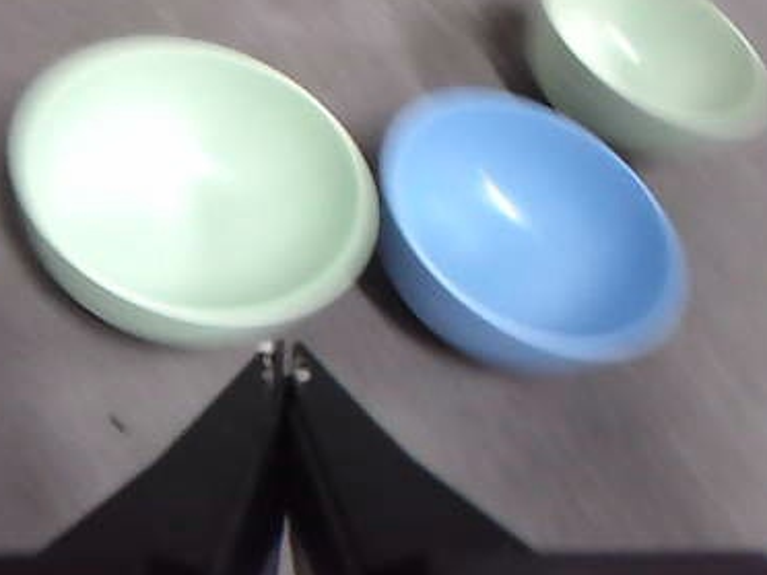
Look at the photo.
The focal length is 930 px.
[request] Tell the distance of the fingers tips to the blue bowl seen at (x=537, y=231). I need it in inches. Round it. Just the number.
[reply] 13
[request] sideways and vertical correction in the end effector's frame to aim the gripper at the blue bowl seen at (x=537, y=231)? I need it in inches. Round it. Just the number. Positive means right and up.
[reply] (5, -4)
